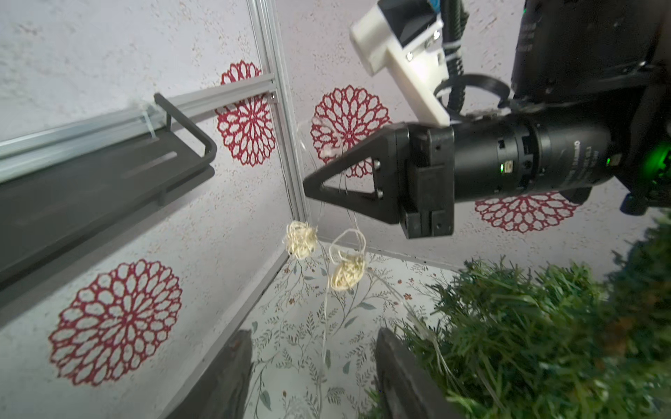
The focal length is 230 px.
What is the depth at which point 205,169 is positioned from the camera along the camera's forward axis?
1.020 feet

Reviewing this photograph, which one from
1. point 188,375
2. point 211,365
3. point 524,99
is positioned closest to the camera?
point 211,365

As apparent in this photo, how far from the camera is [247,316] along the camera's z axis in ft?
1.734

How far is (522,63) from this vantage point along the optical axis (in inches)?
5.89

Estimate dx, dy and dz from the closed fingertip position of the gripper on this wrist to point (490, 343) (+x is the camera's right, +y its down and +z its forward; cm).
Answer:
(10.8, 3.0, 5.2)

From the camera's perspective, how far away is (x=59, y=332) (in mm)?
281

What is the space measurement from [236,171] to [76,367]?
345mm

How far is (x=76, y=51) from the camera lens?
0.255 meters

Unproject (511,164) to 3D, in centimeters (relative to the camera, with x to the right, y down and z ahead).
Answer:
(11.4, -2.4, 13.8)

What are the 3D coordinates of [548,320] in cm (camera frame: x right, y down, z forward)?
(13.7, 6.3, 14.0)

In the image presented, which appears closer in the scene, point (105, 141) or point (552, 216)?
point (105, 141)

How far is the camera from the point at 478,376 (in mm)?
146

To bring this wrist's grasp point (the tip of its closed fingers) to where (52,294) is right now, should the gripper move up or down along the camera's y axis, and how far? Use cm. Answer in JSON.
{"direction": "down", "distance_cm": 4.5}

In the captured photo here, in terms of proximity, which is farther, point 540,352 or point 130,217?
point 130,217

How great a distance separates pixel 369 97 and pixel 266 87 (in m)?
0.224

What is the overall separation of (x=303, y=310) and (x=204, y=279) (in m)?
0.211

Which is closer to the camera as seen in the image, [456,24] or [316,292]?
[456,24]

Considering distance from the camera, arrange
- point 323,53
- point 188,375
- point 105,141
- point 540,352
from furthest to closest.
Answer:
point 323,53 > point 188,375 > point 105,141 > point 540,352

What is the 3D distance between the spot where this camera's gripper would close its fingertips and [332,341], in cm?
40.4

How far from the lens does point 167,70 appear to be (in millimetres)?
333

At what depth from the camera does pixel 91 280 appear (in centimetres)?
30.0

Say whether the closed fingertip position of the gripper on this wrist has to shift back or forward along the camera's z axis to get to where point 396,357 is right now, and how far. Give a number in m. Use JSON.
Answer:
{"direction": "back", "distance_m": 0.021}

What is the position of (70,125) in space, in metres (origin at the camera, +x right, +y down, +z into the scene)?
(-0.259, -0.081, 0.244)

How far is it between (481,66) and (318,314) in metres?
0.528

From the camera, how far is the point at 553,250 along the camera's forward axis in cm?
48.6

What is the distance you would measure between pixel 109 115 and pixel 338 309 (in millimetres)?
477

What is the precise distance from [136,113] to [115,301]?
0.242 meters
